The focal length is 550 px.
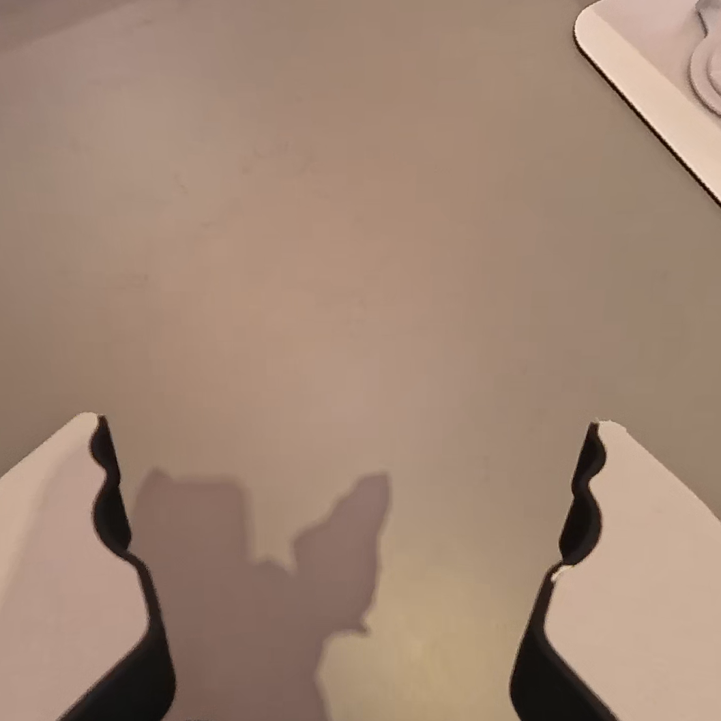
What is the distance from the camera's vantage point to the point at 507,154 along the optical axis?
1.363 feet

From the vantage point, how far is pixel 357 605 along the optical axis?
11.37 inches

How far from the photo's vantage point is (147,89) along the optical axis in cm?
42.1

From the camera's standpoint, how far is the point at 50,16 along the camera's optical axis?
44.1cm

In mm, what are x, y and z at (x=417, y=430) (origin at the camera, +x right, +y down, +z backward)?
(34, 46, -332)

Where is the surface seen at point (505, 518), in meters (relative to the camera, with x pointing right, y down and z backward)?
(0.085, 0.095, -0.313)

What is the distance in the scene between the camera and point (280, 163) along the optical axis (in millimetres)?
402

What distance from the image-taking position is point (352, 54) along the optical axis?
443mm

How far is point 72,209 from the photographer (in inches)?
14.93

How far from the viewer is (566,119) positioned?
0.43 meters

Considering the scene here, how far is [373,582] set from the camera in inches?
11.59
